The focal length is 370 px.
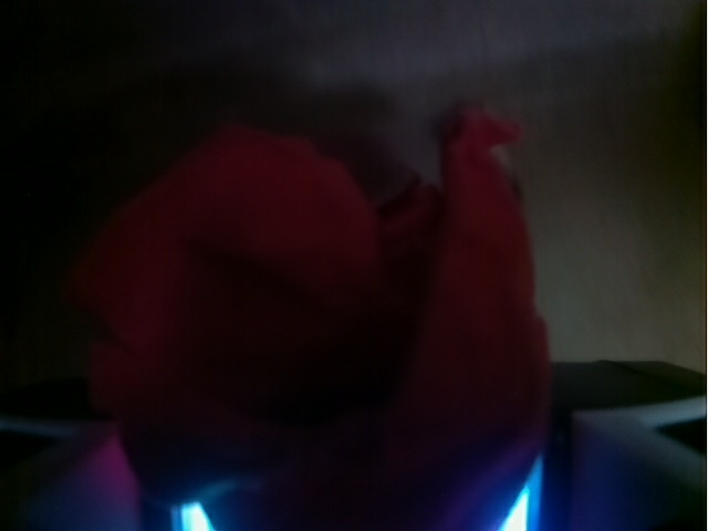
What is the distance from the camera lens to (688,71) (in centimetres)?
8.1

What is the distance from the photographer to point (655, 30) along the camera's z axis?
0.266 ft
